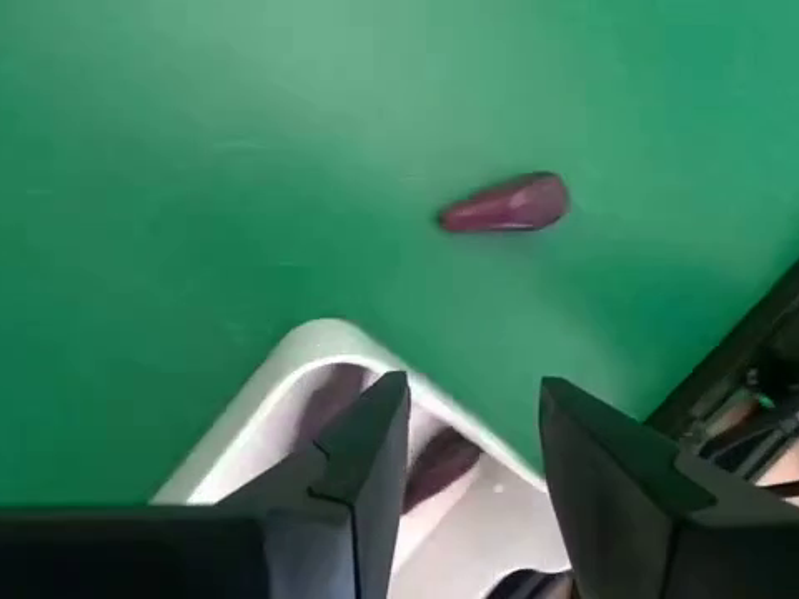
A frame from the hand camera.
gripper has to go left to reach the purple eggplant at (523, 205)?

No

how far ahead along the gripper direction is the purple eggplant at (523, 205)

0.138 meters

